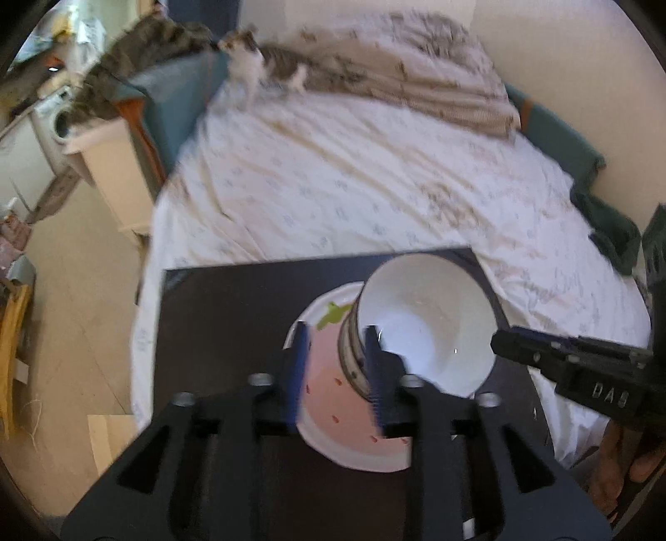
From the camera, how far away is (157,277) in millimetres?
288

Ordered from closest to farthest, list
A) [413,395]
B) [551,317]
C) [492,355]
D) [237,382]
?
1. [413,395]
2. [492,355]
3. [237,382]
4. [551,317]

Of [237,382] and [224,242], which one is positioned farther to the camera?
[224,242]

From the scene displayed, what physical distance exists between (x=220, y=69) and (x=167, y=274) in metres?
0.857

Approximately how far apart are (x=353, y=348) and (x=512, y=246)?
1.302 ft

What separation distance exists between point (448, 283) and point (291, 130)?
50.1cm

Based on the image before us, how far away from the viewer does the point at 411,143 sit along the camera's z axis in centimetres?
55.8

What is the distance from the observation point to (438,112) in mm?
761

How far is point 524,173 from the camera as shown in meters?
0.608

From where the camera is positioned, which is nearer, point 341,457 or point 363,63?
point 341,457

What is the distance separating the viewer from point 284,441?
20.3cm

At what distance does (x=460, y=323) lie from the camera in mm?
175

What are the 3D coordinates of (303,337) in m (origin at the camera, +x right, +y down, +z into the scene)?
(-0.014, 0.031, 0.109)

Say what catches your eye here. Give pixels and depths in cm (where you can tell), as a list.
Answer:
- bowl (425, 325): 18.4 cm
- board (216, 316): 27.3 cm
- cat (264, 66)
- washing machine (56, 121)
- bunched blanket (416, 79): 74.4 cm
- bed (374, 179): 46.1 cm

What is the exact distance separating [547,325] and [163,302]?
0.555m

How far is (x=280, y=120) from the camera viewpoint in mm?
577

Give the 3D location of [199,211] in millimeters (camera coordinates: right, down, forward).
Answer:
(-216, -90, 361)

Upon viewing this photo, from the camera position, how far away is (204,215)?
14.11 inches
